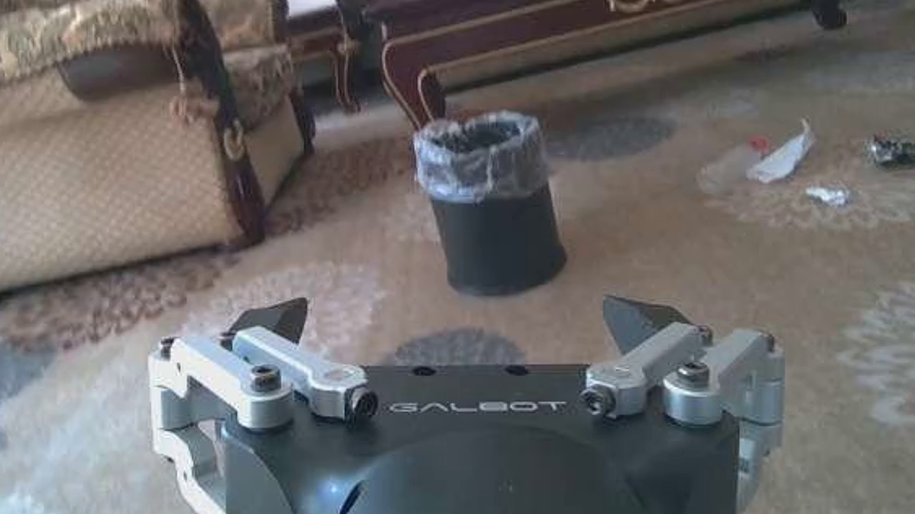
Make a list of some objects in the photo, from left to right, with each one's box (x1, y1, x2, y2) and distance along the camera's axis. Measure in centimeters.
- wooden side table: [286, 5, 361, 114], 292.1 cm
- black trash can: [414, 112, 566, 296], 105.7 cm
- clear plastic bottle: [697, 138, 769, 195], 130.7 cm
- white crumpled paper: [746, 120, 816, 184], 133.1 cm
- white crumpled paper: [804, 187, 850, 208], 115.4 cm

